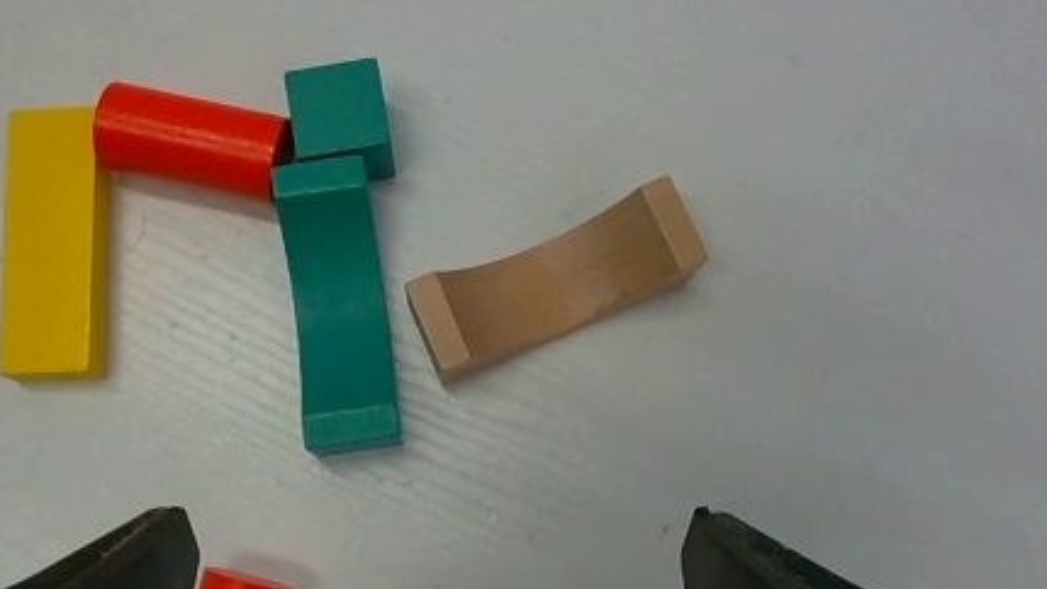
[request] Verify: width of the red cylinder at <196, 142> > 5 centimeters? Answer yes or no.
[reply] no
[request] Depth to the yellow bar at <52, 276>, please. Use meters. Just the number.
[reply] 0.257
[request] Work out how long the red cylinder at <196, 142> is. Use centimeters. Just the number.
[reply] 5.1
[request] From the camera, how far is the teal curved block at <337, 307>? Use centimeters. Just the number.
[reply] 25.7
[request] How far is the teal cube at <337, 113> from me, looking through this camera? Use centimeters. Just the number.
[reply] 25.0
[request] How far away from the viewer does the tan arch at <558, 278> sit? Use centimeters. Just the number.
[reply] 25.9
